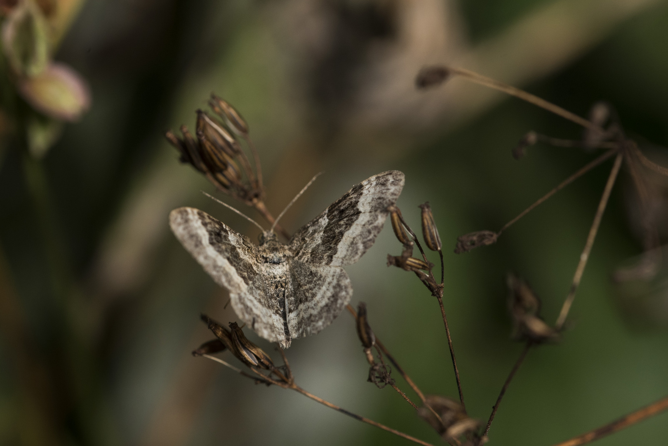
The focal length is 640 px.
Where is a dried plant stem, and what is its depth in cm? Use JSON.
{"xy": [589, 243], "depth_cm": 6.5}
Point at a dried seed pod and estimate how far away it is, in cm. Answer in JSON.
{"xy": [527, 313], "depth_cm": 6.4}
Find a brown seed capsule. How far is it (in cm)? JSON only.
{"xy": [429, 228], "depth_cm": 6.0}
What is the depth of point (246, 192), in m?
0.066
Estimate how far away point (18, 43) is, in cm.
7.0
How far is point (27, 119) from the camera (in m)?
0.076
